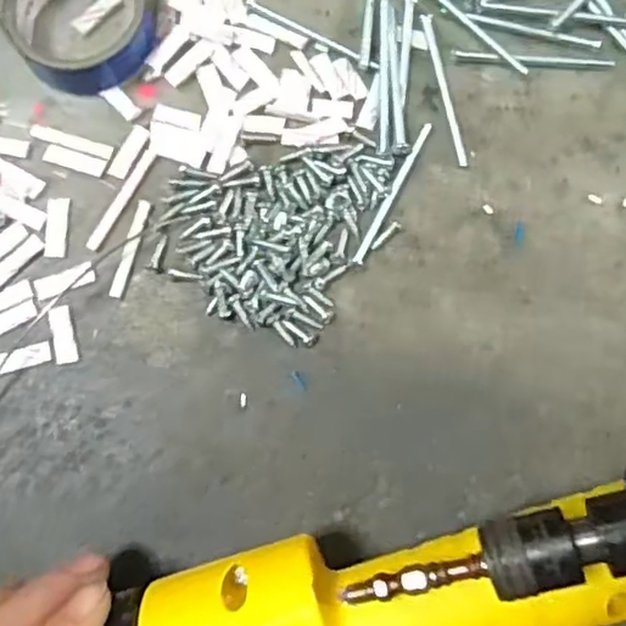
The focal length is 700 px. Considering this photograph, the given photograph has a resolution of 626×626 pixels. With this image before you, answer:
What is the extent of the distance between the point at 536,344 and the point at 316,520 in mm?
99

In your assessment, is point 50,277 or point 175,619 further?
point 50,277

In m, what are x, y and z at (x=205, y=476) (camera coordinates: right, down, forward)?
(-0.037, 0.055, 0.241)

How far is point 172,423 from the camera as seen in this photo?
0.798 ft

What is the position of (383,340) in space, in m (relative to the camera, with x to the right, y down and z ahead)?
(0.025, 0.009, 0.252)

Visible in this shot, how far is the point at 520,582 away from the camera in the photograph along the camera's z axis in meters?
0.174

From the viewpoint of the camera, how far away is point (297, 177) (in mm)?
253

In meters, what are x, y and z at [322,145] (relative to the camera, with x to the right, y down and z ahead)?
(0.003, -0.063, 0.256)

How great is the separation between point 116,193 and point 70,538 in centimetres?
12.0

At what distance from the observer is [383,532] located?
245 millimetres

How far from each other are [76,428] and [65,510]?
2.7 centimetres

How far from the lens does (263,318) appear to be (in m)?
0.247

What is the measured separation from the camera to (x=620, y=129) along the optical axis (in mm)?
266

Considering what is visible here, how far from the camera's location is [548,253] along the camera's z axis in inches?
10.18

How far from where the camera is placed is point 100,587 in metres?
0.201

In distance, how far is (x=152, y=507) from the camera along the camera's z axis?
239 mm

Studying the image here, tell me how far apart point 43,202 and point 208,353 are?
0.083m

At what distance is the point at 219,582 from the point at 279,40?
0.625ft

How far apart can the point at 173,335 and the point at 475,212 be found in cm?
11.9

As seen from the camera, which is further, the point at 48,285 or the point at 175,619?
the point at 48,285

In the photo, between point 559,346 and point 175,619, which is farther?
point 559,346
